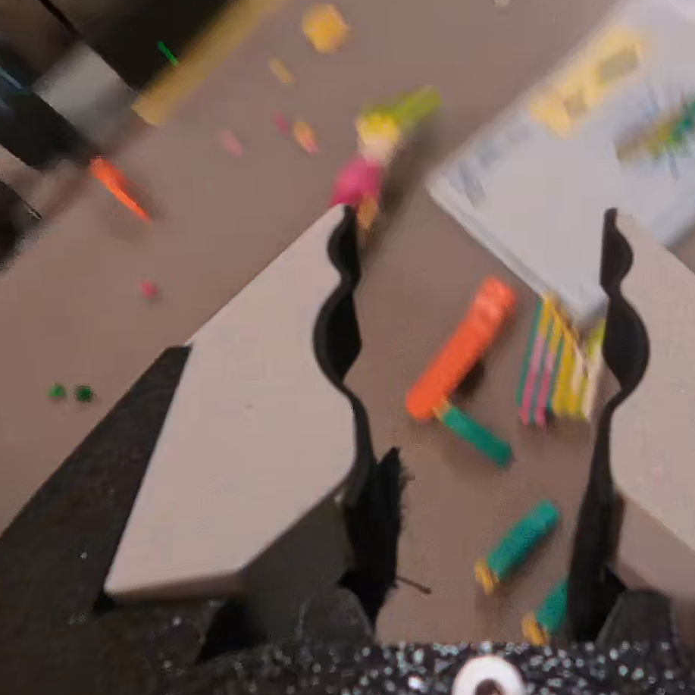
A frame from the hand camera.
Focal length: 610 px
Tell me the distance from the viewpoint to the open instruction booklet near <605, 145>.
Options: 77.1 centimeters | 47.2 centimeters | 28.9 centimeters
28.9 centimeters
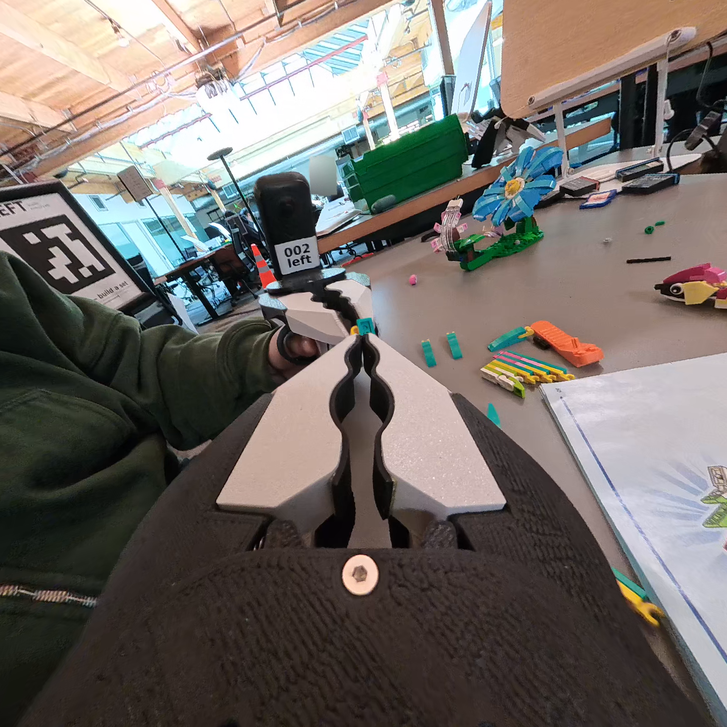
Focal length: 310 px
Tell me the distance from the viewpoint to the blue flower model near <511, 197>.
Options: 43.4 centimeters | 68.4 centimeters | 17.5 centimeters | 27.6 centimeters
43.4 centimeters
